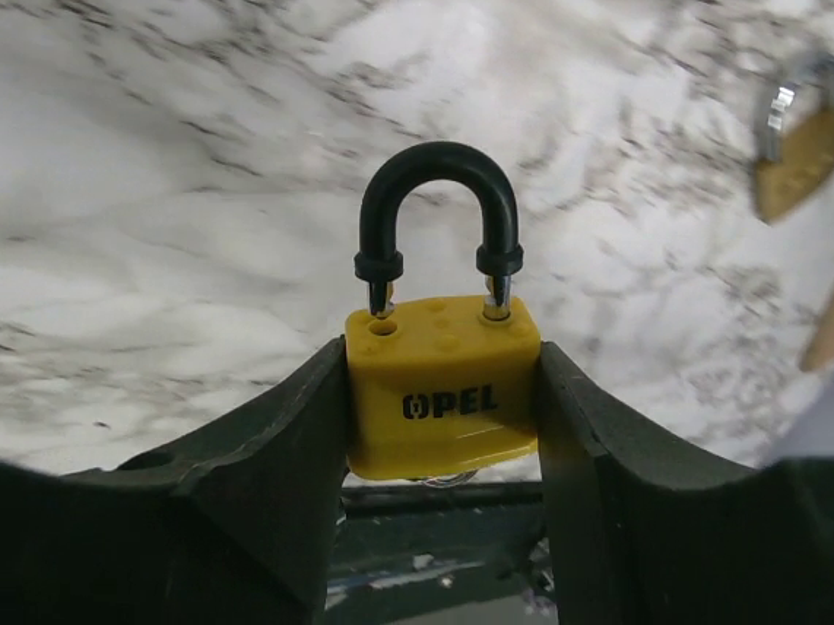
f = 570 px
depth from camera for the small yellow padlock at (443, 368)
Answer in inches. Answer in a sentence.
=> The camera is 4.9 in from the small yellow padlock at (443, 368).
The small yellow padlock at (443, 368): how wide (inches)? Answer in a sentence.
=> It measures about 1.6 in.
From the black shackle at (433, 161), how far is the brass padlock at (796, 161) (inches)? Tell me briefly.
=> 11.8 in
